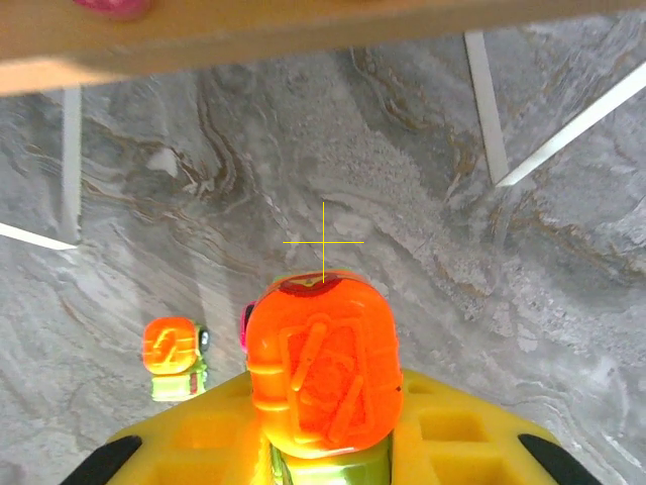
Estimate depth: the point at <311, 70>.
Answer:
27.2 cm
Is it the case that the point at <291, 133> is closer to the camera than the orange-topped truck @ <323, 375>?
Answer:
No
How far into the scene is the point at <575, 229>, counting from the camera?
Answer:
24.4 cm
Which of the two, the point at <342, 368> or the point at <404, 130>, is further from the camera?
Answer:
The point at <404, 130>
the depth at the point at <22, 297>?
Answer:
25.2 cm
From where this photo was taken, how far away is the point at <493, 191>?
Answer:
25.1 cm
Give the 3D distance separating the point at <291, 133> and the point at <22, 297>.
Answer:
20.4 cm
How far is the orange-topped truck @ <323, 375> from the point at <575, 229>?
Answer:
24.1 cm
